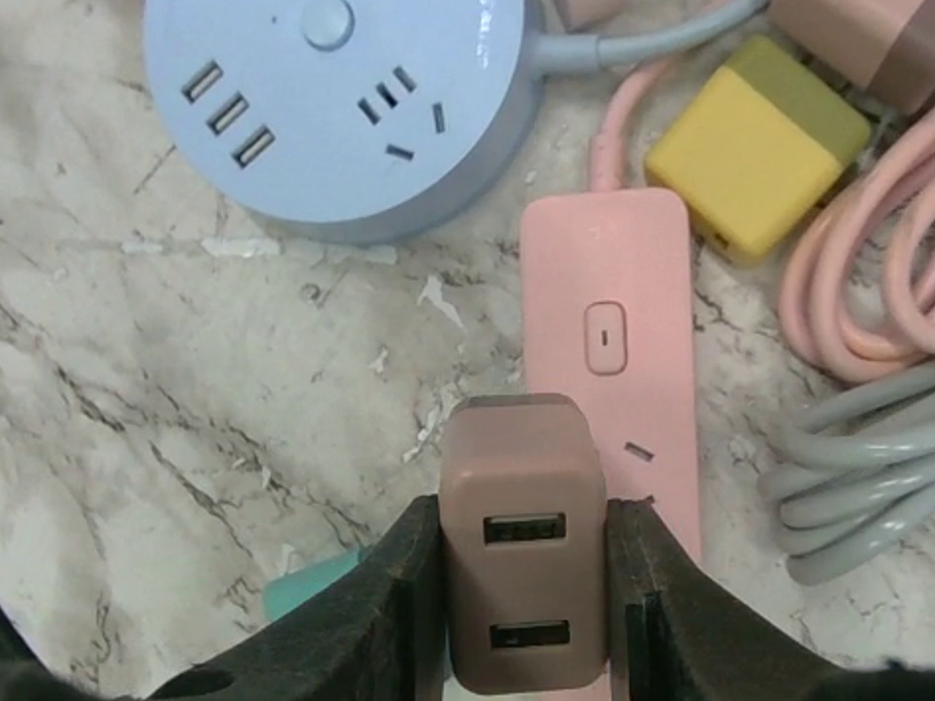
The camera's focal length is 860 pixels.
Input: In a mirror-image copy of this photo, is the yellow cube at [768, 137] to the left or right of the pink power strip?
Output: Left.
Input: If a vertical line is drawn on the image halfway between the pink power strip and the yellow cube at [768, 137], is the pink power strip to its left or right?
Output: Left.
